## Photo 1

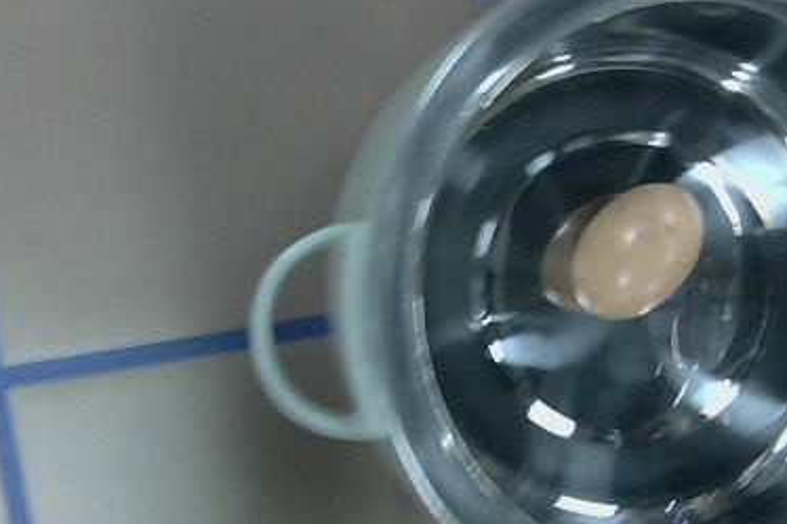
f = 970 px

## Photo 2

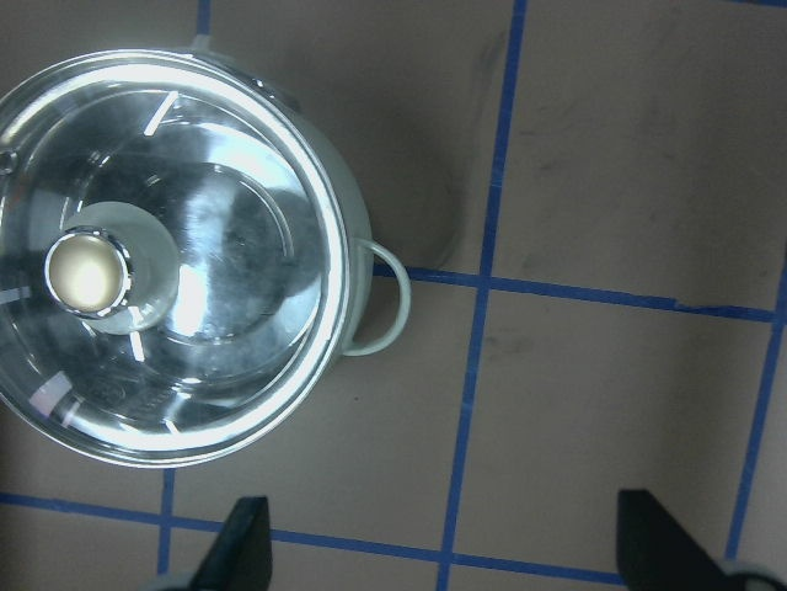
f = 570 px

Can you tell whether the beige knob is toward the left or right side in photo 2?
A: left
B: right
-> A
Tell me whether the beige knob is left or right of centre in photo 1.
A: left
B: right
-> B
